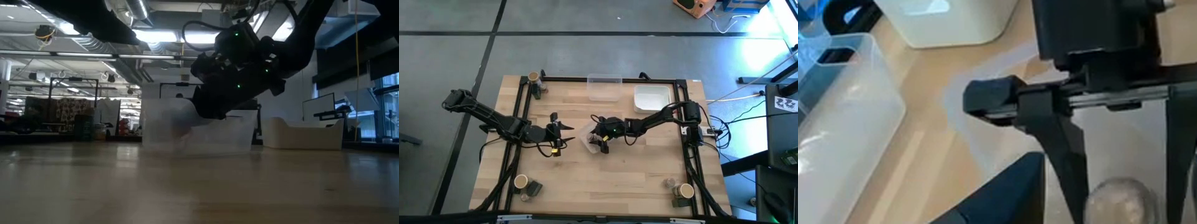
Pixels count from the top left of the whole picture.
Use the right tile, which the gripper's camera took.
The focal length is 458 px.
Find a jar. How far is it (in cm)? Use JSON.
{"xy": [1120, 211], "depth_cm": 23.7}
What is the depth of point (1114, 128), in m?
0.372
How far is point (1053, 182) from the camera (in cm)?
34.9
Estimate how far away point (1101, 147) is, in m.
0.363
